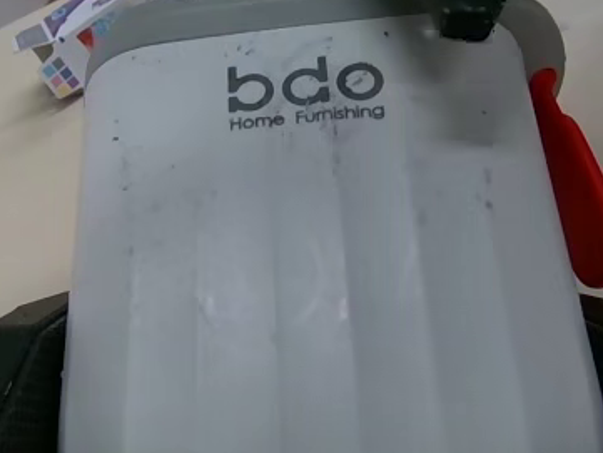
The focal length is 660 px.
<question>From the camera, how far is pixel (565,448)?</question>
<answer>2.5 inches</answer>
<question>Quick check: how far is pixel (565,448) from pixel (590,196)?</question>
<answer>1.3 inches</answer>
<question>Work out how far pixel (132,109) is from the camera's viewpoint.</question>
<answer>3.2 inches</answer>
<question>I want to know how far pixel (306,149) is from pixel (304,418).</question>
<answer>1.2 inches</answer>
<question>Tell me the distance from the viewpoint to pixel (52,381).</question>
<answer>2.9 inches</answer>
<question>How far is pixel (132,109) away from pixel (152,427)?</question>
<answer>1.6 inches</answer>
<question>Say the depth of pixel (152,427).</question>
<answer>2.5 inches</answer>
